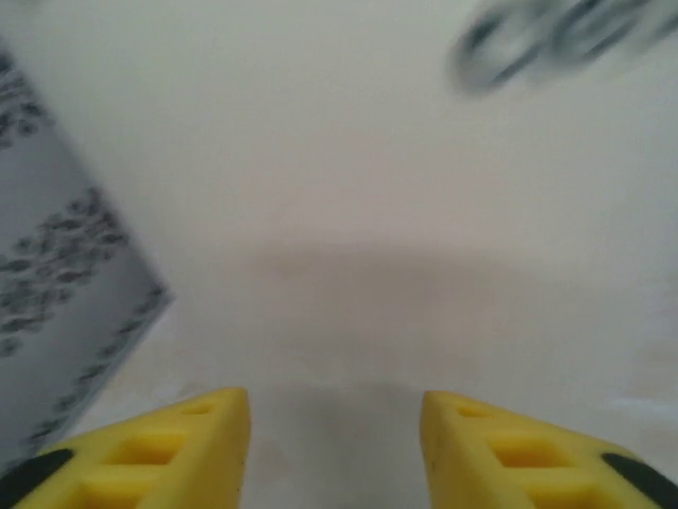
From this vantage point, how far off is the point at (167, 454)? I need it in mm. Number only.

73

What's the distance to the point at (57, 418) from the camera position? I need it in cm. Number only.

36.9

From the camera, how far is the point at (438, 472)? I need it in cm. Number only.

8.2

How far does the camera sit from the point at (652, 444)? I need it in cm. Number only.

22.5

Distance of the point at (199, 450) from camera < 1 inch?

No.

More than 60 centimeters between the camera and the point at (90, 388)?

No.

